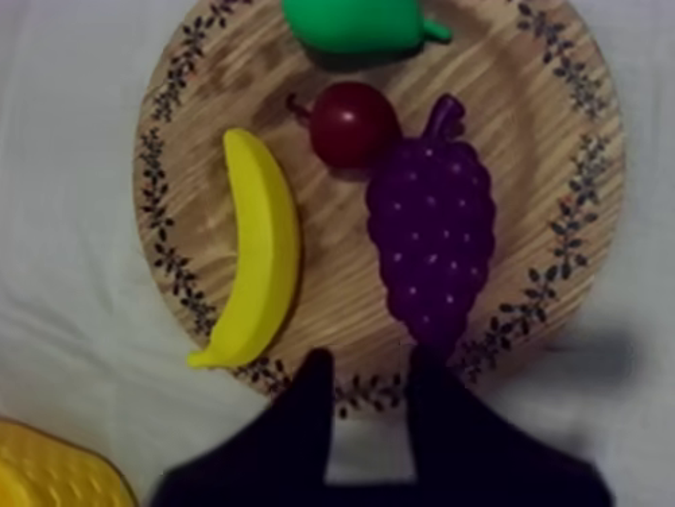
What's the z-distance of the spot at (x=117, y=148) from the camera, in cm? 38.6 cm
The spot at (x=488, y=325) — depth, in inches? 11.1 in
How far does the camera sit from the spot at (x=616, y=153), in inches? 9.9 in
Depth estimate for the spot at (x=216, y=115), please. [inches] 13.7 in
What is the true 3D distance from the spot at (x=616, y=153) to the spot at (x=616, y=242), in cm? 5.1 cm
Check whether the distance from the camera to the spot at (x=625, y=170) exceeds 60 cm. no
